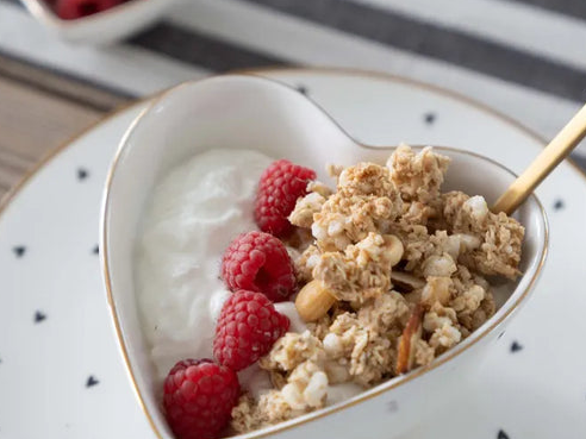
1. what is distance of the breakfast bowl with yogurt at (298, 278) to the camera
Answer in cm. Answer in a sentence.
Its depth is about 50.0 cm.
2. Depth-wise, the spot at pixel (541, 108) or the heart-shaped bowl at (309, 146): which comes first? Answer in a sentence.
The heart-shaped bowl at (309, 146) is closer to the camera.
3. So how far away from us is the raspberry at (199, 400) in this picture? Answer in cm. Tell me briefly.
Looks like 46.8 cm.
4. which one closer to camera, the spot at pixel (131, 57) or the spot at pixel (449, 204)? Tell me briefly.
The spot at pixel (449, 204), it seems.
5. Estimate depth: the spot at pixel (424, 337). Answer in cm. Tell me briefly.
Roughly 47.7 cm.
6. How much distance lies between the breakfast bowl with yogurt at (298, 278) and the raspberry at (199, 400), point to point? Answer in cm. Tell me briefly.
roughly 5.1 cm
7. Measure the spot at pixel (424, 337) to the heart-shaped bowl at (309, 146), straight line. Answer in cm. Answer in a sentence.
I get 8.2 cm.
